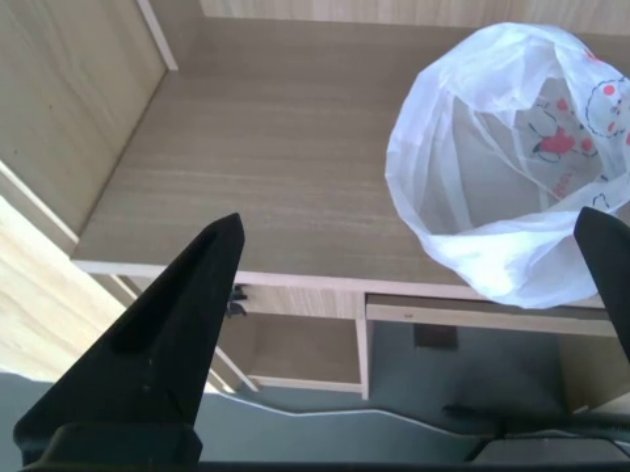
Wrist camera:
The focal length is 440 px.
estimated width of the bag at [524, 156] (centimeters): 24.8
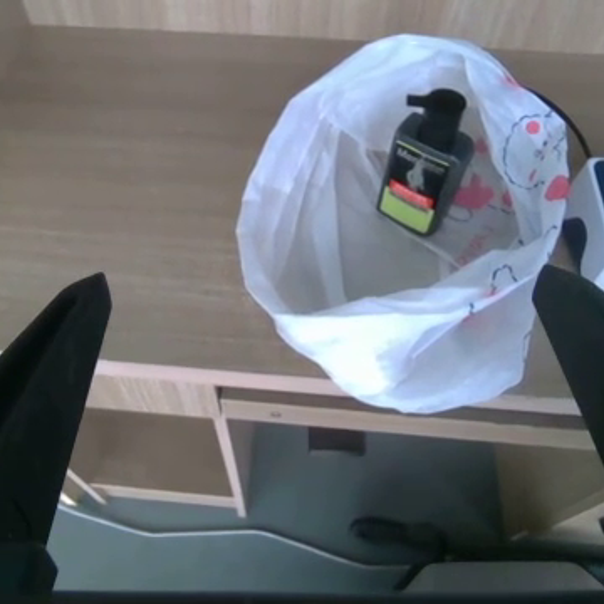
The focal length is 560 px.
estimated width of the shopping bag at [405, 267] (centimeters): 24.8
